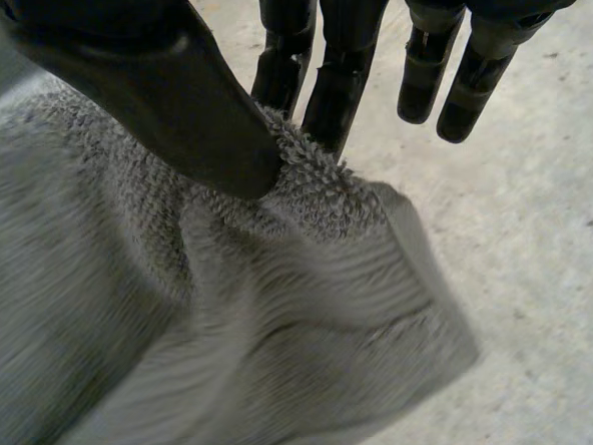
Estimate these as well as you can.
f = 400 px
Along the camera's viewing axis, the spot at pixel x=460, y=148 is 26 inches out.
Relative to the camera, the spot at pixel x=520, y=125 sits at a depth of 25 inches.
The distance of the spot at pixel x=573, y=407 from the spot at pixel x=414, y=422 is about 8 inches.
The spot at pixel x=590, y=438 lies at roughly 19 inches from the camera.
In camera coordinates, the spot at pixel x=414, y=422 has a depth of 21 inches.
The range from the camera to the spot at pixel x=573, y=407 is 20 inches.
